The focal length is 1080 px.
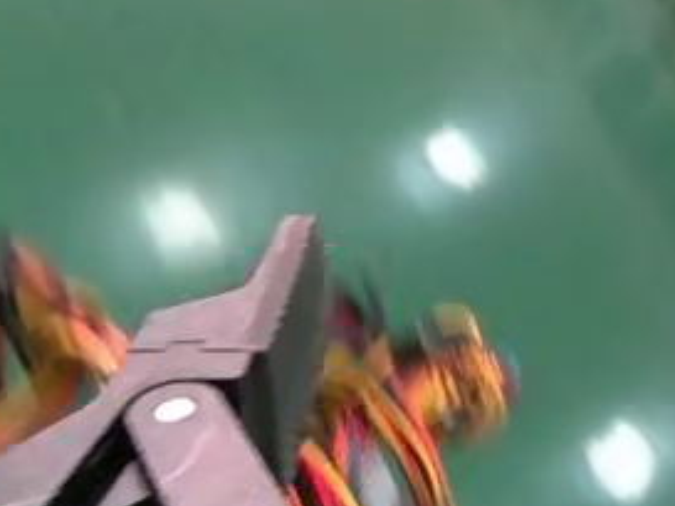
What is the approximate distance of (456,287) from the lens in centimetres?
184.7

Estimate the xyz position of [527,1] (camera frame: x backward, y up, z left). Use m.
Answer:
(-2.493, 0.596, -0.452)

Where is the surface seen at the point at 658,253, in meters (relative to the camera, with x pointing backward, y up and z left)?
(-2.309, -0.001, -0.711)

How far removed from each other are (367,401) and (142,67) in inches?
50.79

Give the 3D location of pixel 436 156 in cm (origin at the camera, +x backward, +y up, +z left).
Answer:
(-199.0, 17.9, -18.8)

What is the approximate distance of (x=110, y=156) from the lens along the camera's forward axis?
152.9cm

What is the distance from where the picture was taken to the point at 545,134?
225.4 centimetres

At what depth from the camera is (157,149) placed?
1589 mm

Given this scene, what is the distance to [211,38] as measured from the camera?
1.764 metres

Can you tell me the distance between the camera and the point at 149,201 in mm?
1535

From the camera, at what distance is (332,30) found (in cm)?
197.0

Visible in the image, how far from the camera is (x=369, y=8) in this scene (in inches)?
81.77

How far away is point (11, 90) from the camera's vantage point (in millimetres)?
1482
